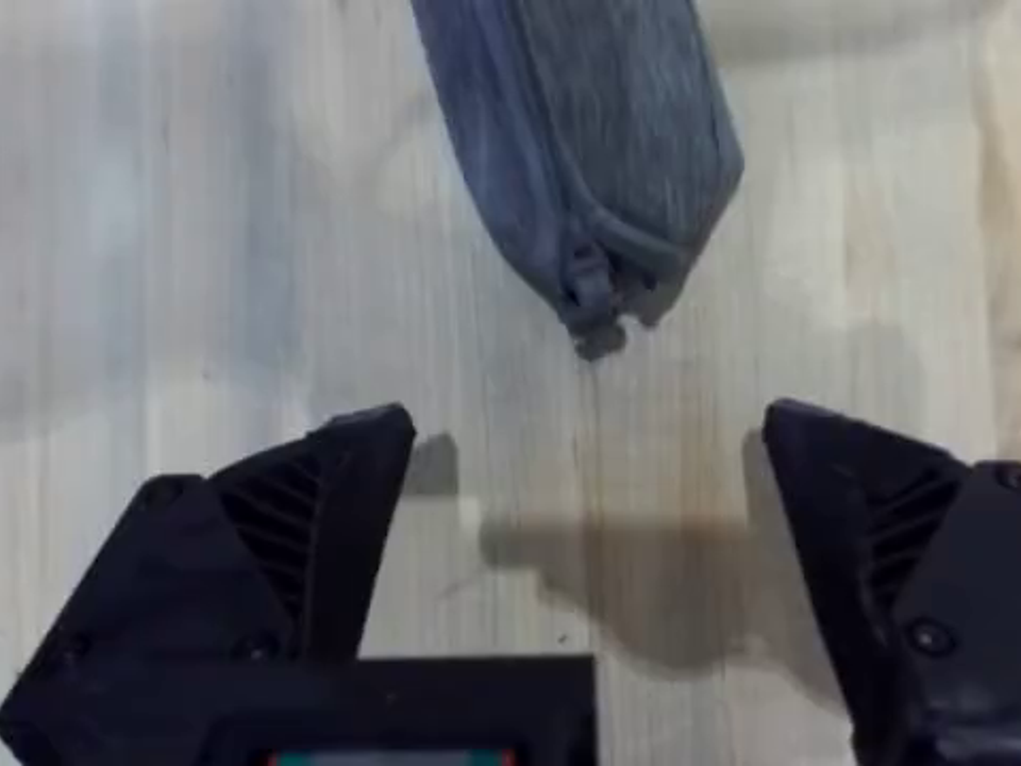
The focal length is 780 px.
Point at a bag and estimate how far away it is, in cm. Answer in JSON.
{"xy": [581, 96], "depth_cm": 18.9}
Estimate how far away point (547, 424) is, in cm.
25.8
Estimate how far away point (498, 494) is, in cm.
25.7
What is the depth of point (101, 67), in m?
0.267
